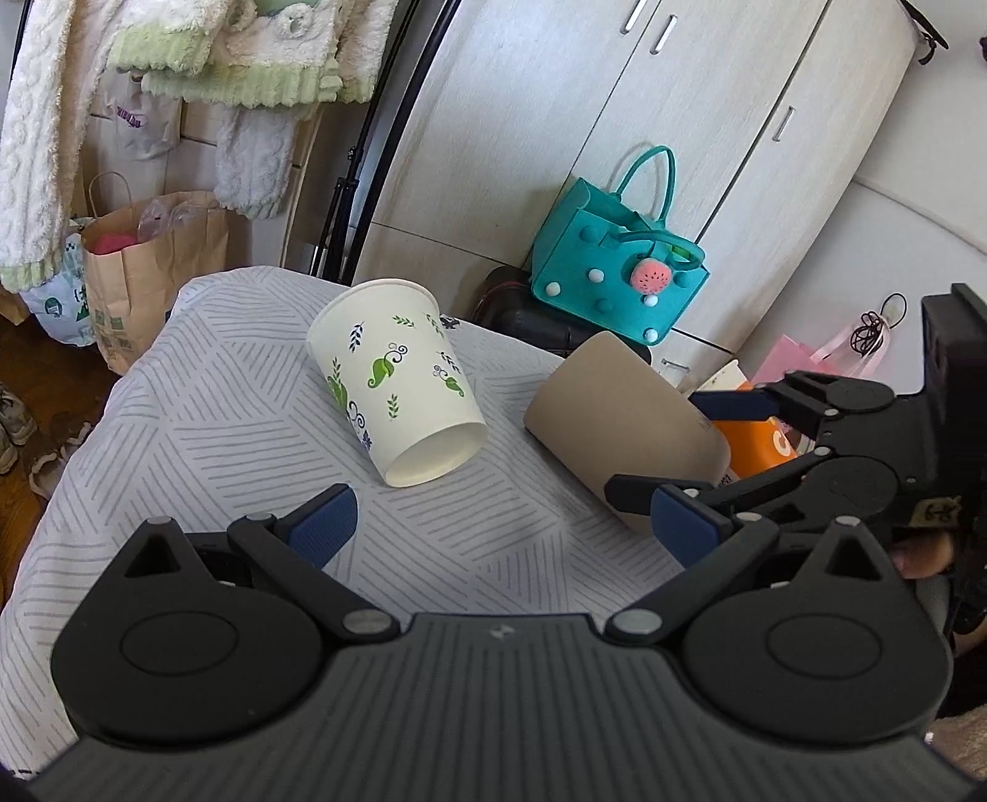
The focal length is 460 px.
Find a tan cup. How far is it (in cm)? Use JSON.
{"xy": [623, 425], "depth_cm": 23.1}
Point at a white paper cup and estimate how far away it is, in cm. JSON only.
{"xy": [395, 380], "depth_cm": 19.1}
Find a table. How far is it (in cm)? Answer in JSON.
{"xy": [216, 432], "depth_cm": 18.3}
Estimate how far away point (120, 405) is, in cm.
16.0
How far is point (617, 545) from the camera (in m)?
0.241
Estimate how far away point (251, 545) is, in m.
0.079
